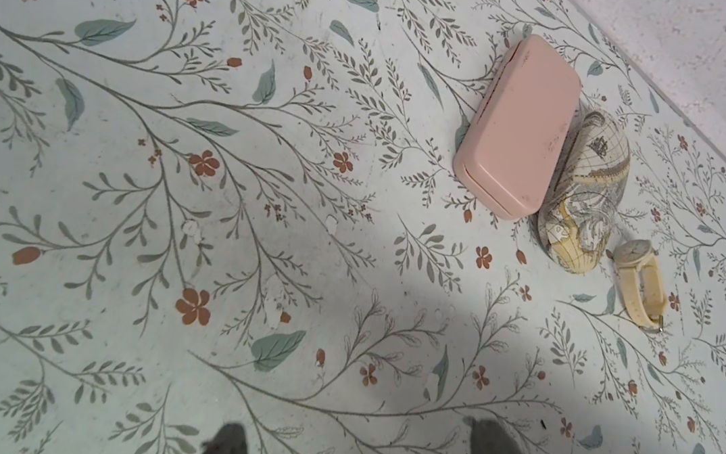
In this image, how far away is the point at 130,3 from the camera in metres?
0.264

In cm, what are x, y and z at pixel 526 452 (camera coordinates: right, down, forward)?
(11.3, 14.4, 32.5)

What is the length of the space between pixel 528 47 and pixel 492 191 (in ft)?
0.455

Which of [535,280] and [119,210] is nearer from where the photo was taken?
[119,210]

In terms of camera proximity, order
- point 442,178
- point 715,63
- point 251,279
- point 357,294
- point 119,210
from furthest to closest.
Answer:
point 715,63 → point 442,178 → point 357,294 → point 251,279 → point 119,210

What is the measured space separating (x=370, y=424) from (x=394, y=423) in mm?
16

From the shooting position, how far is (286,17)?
0.312 metres

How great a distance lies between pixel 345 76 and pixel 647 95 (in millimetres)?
400

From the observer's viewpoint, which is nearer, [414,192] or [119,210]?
[119,210]

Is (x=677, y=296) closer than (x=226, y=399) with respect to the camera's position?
No

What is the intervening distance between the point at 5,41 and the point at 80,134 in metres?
0.058

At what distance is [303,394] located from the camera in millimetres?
263

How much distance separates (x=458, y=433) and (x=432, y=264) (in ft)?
0.334

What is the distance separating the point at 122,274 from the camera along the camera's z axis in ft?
0.768

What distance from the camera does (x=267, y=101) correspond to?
291 millimetres

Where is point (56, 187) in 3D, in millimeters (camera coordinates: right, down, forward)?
(-154, -20, 228)

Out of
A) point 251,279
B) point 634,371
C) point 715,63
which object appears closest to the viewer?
point 251,279

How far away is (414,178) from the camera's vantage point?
0.332 m

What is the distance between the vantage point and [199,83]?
0.895 ft

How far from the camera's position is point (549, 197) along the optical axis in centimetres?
36.9

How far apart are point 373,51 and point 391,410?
23.7cm

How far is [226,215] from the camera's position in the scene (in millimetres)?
264

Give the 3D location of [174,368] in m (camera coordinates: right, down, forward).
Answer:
(-0.095, 0.066, 0.236)
